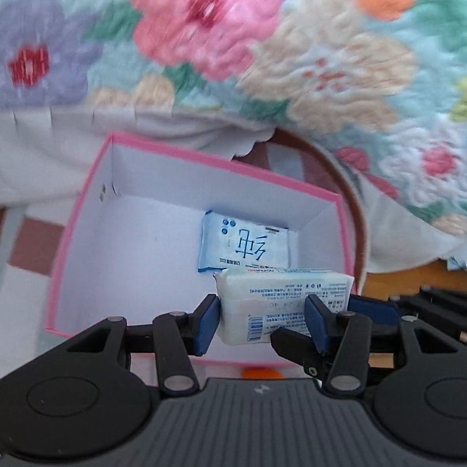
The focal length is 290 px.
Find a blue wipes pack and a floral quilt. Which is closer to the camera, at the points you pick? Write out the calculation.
Blue wipes pack: pixel (244, 247), depth ≈ 36.0 cm
Floral quilt: pixel (294, 75), depth ≈ 23.3 cm
Comparison: 23.3 < 36.0
Closer: floral quilt
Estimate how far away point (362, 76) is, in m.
0.21
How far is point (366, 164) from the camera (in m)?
0.32
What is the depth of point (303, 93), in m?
0.25
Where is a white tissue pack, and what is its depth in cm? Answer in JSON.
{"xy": [282, 302], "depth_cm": 13.6}
